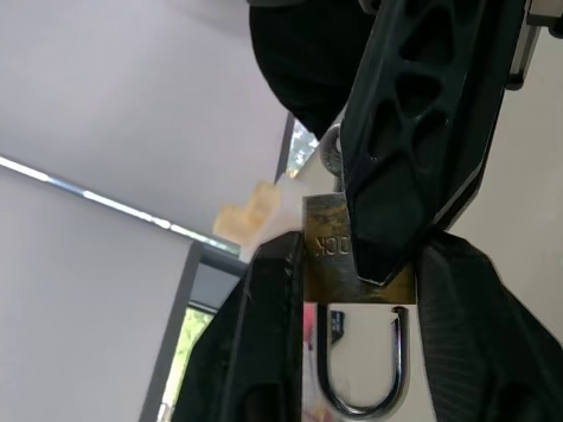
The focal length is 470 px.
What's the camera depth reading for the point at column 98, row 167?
About 0.982 m
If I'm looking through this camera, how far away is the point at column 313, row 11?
About 0.817 m
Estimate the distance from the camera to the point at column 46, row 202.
About 0.905 m
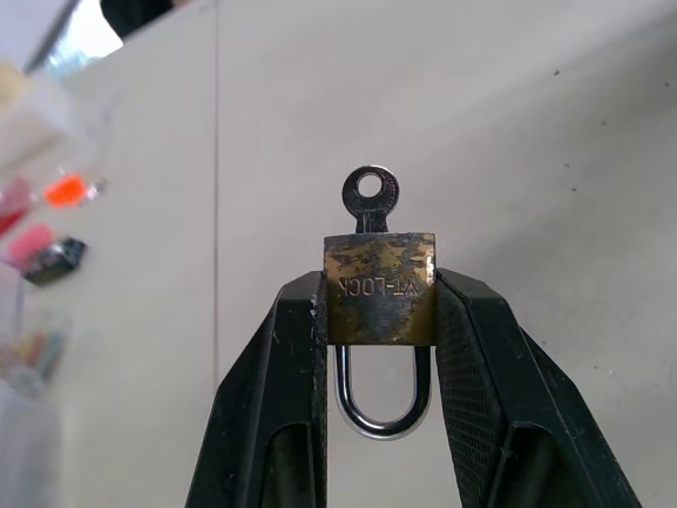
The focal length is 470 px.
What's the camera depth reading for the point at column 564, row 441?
About 0.058 m
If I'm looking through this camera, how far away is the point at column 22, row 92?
About 0.486 m
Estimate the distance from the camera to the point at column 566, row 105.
About 0.246 m
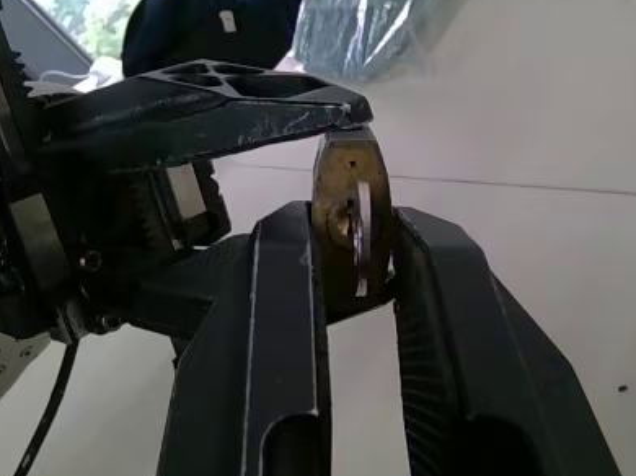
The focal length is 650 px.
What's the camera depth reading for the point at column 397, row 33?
About 0.506 m
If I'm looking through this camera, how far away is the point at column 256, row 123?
About 0.104 m
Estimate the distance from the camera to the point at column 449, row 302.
About 0.072 m
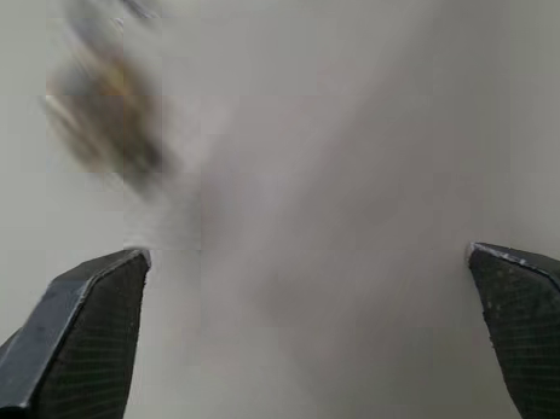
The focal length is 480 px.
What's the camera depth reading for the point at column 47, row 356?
About 0.059 m
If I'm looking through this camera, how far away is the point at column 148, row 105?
About 0.124 m
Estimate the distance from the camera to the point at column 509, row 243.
About 0.097 m
